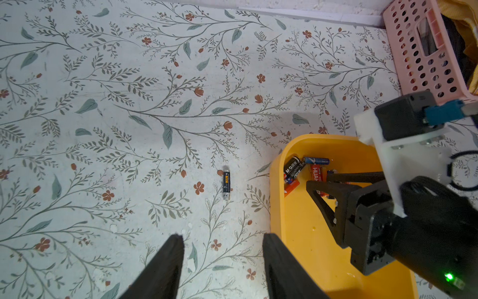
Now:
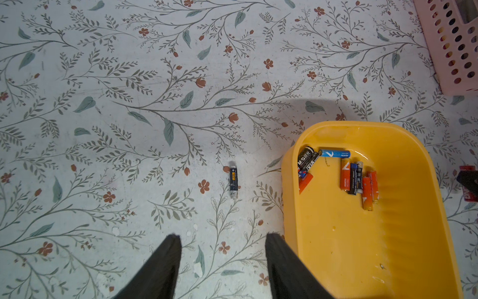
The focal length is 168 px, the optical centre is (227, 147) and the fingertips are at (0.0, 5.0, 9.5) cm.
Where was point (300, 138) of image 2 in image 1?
[287, 147]
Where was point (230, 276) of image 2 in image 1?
[221, 271]
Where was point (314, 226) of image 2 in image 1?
[297, 227]
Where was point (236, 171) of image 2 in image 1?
[229, 175]
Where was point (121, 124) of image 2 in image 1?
[122, 127]
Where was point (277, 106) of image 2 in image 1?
[268, 117]
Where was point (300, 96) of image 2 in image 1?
[288, 109]
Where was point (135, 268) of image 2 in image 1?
[131, 263]
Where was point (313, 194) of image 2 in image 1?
[297, 198]
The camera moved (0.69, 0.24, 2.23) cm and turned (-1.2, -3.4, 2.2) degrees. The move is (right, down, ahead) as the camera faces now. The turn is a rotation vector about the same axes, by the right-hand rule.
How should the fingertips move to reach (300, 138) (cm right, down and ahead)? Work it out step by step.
In image 1: (287, 147)
Lens distortion: small
With the camera's turn undone = (287, 147) rotated by (1.2, 3.4, -2.2) degrees = (298, 141)
Shift in y = 141 - 138 = 3 px, too small to triangulate
Estimated depth ≈ 18.3 cm
Right of the camera = (x - centre x) * depth / focal length = (300 - 227) * 18.3 / 168 = 8.0 cm
Down from the camera = (y - centre y) * depth / focal length = (138 - 147) * 18.3 / 168 = -1.0 cm
Offset = (right, down, depth) - fingertips = (8.0, -1.0, 18.3) - (0.0, 5.0, 9.5) = (8.0, -6.0, 8.8) cm
Is that point where the fingertips would close? no
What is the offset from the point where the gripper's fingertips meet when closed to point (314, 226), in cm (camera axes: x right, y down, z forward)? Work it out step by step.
In image 1: (297, 227)
Lens distortion: small
With the camera's turn undone = (297, 227) rotated by (1.2, 3.4, -2.2) degrees = (311, 222)
Shift in y = 222 - 226 = -4 px, too small to triangulate
Estimated depth ≈ 22.4 cm
Right of the camera ≈ 11.6 cm
Down from the camera ≈ 9.9 cm
Offset = (right, down, depth) - fingertips = (11.6, 9.9, 22.4) - (0.0, 5.0, 9.5) = (11.6, 4.9, 12.9) cm
Is that point where the fingertips would close? no
